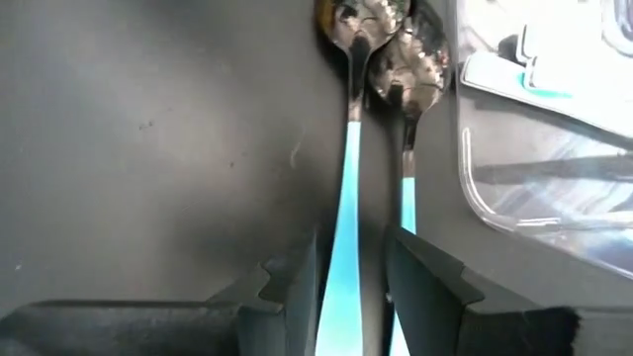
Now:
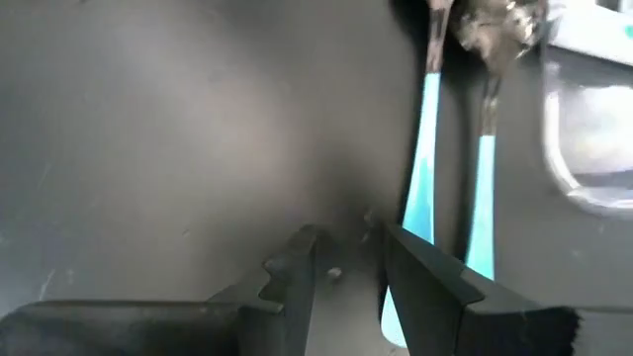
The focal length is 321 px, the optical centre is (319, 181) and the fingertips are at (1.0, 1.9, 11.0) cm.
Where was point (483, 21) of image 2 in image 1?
[398, 66]
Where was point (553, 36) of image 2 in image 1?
[464, 75]
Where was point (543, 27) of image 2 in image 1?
[453, 72]
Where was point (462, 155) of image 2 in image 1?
[389, 191]
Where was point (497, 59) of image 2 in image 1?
[411, 107]
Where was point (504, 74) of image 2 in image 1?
[418, 123]
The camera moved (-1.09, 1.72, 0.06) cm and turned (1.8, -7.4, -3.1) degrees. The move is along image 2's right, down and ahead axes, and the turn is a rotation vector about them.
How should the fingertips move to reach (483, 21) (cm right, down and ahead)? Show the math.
In image 1: (398, 66)
Lens distortion: small
Corrected for the turn = (398, 66) rotated by (-1.8, 7.4, 3.1) degrees = (449, 78)
Parallax in y = 78 − 21 = 57 px
Pixels from centre = 78 − 181 = -103 px
Depth = (focal length × move down − pixels from centre × move ahead) ÷ parallax = (321 × 1.72 − (-103) × 0.06) ÷ 57 = (552.12 − (-6.18)) ÷ 57 = 558.3 ÷ 57 = 9.8 cm
Right of the camera = (x − centre x) × depth ÷ focal length = (483 − 319) × 9.8 ÷ 321 = 5.0 cm
Down from the camera = (y − centre y) × depth ÷ focal length = (21 − 181) × 9.8 ÷ 321 = -4.9 cm
From the fingertips = (right, down, depth) − fingertips = (5.0, -4.9, 9.8) − (1.0, 1.9, 11.0) = (4.0, -6.8, -1.2) cm
Between the fingers? no
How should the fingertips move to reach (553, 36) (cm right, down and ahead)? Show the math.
In image 1: (464, 75)
Lens distortion: small
Corrected for the turn = (464, 75) rotated by (-1.8, 7.4, 3.1) degrees = (521, 89)
Parallax in y = 89 − 36 = 53 px
Pixels from centre = 89 − 181 = -92 px
Depth = (focal length × move down − pixels from centre × move ahead) ÷ parallax = (321 × 1.72 − (-92) × 0.06) ÷ 53 = (552.12 − (-5.52)) ÷ 53 = 557.64 ÷ 53 = 10.5 cm
Right of the camera ≈ 7.8 cm
Down from the camera ≈ -4.8 cm
From the fingertips = (right, down, depth) − fingertips = (7.8, -4.8, 10.5) − (1.0, 1.9, 11.0) = (6.8, -6.7, -0.5) cm
Between the fingers? no
